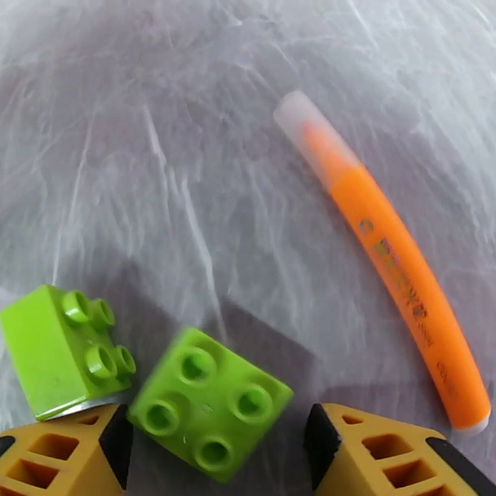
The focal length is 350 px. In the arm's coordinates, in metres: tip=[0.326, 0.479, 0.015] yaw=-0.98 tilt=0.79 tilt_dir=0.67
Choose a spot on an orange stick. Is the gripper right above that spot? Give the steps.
Orange stick: pixel (369, 214)
Where the gripper would land: (223, 421)
Offset right in the image ≈ 0.045 m
Offset up in the image ≈ 0.059 m
Image right, in the arm's axes = (cos(yaw), sin(yaw)) = (cos(-0.98), sin(-0.98)) = (0.557, -0.830)
Image up, in the arm's axes = (-sin(yaw), cos(yaw)) = (0.830, 0.557)
Move = offset right · image right + offset up · image up = 0.045 · (0.557, -0.830) + 0.059 · (0.830, 0.557) = (0.074, -0.004) m
New position = tip + move = (0.326, 0.479) + (0.074, -0.004) = (0.400, 0.475) m
Distance to move = √(0.074² + (-0.004)²) = 0.074 m
Lined up (within 0.02 m)? 0.074 ≥ 0.02, so no
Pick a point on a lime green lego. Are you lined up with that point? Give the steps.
Lime green lego: pixel (206, 405)
Where the gripper would land: (223, 421)
Offset right in the image ≈ -0.003 m
Offset up in the image ≈ 0.008 m
Image right, in the arm's axes = (cos(yaw), sin(yaw)) = (cos(-0.98), sin(-0.98)) = (0.557, -0.830)
Image up, in the arm's axes = (-sin(yaw), cos(yaw)) = (0.830, 0.557)
Move = offset right · image right + offset up · image up = -0.003 · (0.557, -0.830) + 0.008 · (0.830, 0.557) = (0.005, 0.007) m
New position = tip + move = (0.326, 0.479) + (0.005, 0.007) = (0.331, 0.486) m
Distance to move = √(0.005² + 0.007²) = 0.009 m
Lined up (within 0.02 m)? 0.009 < 0.02, so yes
